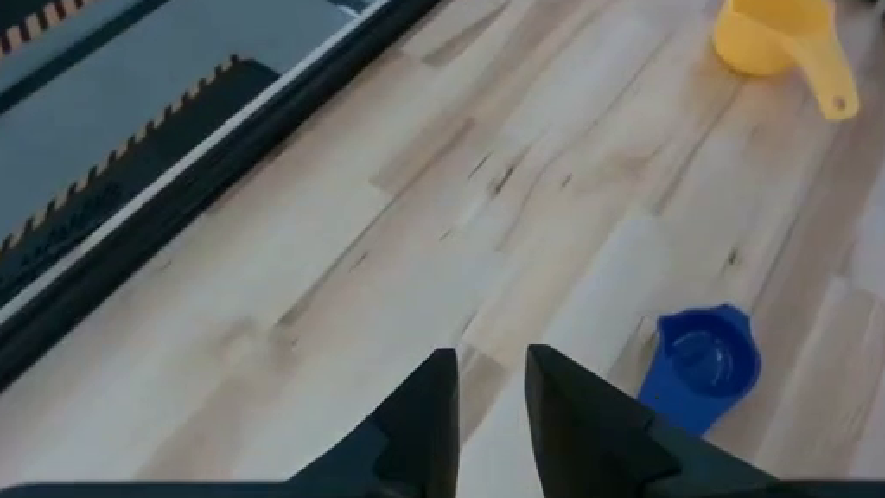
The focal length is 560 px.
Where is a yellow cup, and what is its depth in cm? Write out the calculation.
Position in the image: (773, 31)
Endpoints: (726, 0), (849, 65)
Size in the image = √((849 − 726)² + (65 − 0)²) = 139 px
Physical size ≈ 9.9 cm
Depth = focal length × physical size ÷ size in the image = 560 × 9.9 ÷ 139 = 39.9 cm
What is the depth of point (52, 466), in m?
0.29
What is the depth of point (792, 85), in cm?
43.9
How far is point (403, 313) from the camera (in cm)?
34.1
